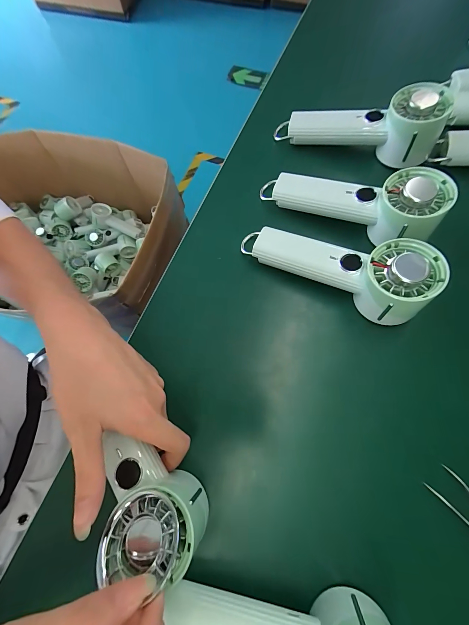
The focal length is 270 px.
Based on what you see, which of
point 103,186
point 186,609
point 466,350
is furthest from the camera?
point 103,186

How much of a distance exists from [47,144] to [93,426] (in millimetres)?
1074

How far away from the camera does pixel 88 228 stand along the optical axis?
0.984 meters

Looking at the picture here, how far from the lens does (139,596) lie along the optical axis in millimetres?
153

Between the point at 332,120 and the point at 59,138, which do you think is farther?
the point at 59,138

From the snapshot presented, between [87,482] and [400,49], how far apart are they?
111.6cm

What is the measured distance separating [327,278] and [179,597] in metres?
0.296

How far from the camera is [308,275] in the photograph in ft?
0.939

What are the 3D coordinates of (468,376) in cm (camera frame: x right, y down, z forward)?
(23.8, 6.5, 27.4)

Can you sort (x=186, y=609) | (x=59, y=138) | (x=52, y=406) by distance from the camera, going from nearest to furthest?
1. (x=186, y=609)
2. (x=52, y=406)
3. (x=59, y=138)

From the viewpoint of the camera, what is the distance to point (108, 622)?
143 mm

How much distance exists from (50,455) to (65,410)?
0.712 feet

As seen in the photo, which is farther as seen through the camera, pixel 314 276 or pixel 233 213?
pixel 233 213

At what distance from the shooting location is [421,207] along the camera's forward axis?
256 millimetres

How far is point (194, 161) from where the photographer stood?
1.364 metres

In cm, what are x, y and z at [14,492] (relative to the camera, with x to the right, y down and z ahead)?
(-26.6, 21.7, 32.5)

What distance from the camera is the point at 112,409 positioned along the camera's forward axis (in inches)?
7.83

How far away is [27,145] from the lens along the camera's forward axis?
2.964ft

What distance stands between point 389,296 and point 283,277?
11.2 cm

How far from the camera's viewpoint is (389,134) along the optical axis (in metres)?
0.313

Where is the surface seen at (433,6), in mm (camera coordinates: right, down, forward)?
(453, -698, 615)

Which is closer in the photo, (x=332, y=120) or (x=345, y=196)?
(x=345, y=196)
